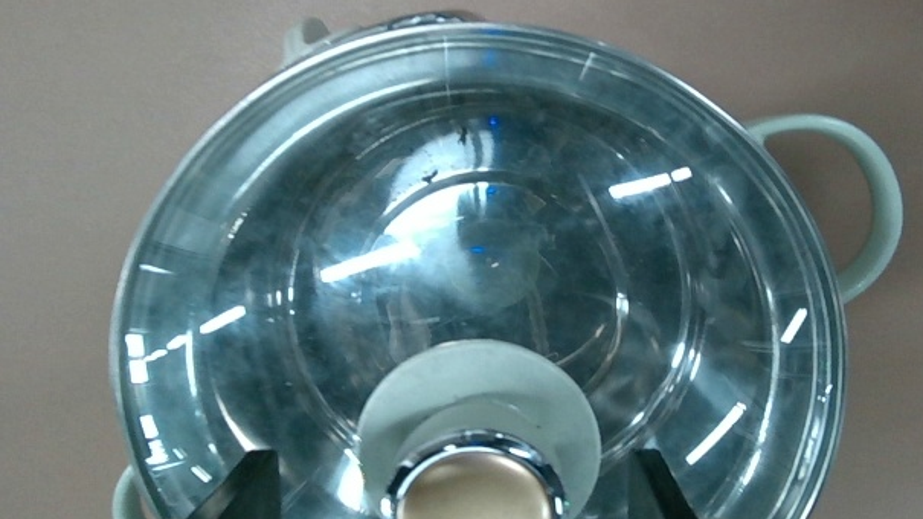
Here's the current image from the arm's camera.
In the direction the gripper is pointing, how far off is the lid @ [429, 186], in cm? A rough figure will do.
Approx. 3 centimeters.

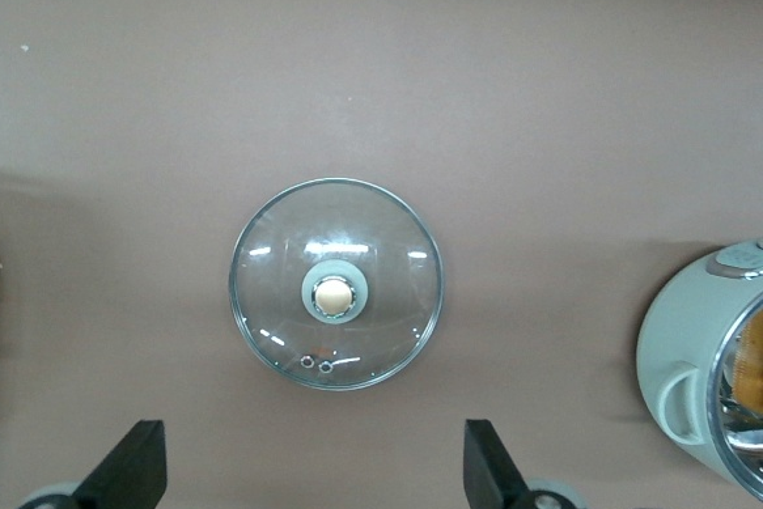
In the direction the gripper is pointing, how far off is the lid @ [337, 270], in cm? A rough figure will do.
Approx. 38 centimeters.

